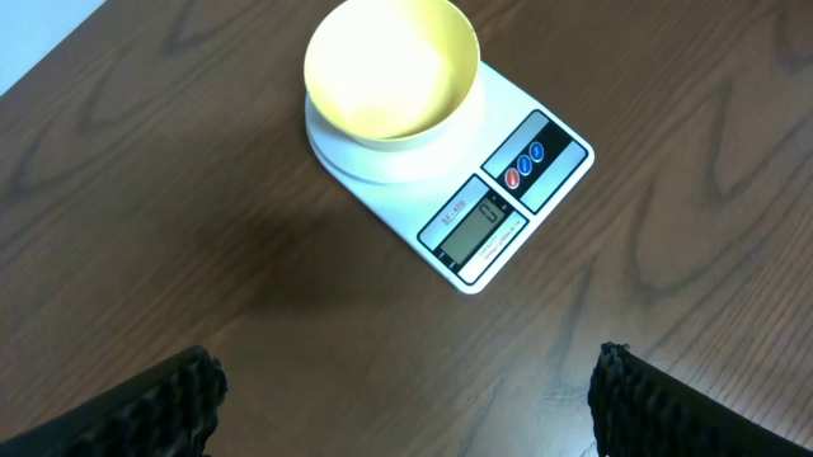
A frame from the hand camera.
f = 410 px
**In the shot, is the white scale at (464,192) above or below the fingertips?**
In the shot, the white scale at (464,192) is above the fingertips.

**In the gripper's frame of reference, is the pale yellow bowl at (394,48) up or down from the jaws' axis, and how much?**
It's 0.057 meters up.

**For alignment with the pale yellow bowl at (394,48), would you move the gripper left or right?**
Left.

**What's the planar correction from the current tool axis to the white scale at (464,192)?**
The gripper should go 0.042 meters right and 0.041 meters down.

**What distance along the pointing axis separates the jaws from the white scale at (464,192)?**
Estimated 0.223 meters.

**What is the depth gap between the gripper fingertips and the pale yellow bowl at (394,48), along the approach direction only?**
That'd be 0.282 meters.

